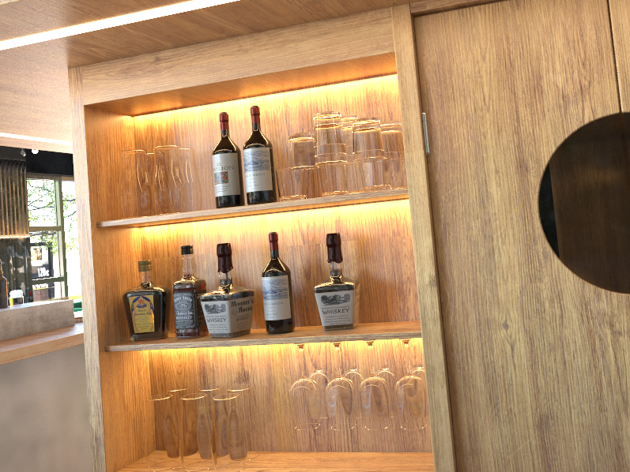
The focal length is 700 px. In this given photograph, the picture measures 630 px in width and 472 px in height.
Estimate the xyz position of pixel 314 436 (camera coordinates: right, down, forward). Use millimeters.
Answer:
(2, 613, 2210)

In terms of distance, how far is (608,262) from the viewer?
1676mm

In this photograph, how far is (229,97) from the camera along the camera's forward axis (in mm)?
2256

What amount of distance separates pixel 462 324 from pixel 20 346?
2459 mm

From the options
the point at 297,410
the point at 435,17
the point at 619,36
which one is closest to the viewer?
the point at 619,36

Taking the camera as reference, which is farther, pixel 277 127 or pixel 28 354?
pixel 28 354

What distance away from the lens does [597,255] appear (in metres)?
1.68

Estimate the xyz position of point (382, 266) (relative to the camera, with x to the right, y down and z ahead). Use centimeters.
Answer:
(21, 9, 211)

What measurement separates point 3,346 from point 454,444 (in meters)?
2.54

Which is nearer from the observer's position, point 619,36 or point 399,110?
point 619,36

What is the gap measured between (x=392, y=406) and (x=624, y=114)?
3.35 ft

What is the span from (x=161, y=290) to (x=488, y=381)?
1.04 m

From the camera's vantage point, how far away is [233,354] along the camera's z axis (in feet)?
7.58

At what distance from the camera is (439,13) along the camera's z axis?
71.0 inches

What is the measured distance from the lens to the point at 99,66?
7.18ft

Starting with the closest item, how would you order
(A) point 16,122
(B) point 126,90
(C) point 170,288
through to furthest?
(B) point 126,90 < (C) point 170,288 < (A) point 16,122

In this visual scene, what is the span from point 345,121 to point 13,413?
2801 millimetres

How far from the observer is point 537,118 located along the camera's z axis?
1.72 meters

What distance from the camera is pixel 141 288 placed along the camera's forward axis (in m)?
2.25

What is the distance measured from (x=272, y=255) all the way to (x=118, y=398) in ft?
2.20

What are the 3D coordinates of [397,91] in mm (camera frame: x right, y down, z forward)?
(246, -434, 2074)

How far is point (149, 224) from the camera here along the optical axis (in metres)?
2.35

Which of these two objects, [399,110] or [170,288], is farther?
[170,288]
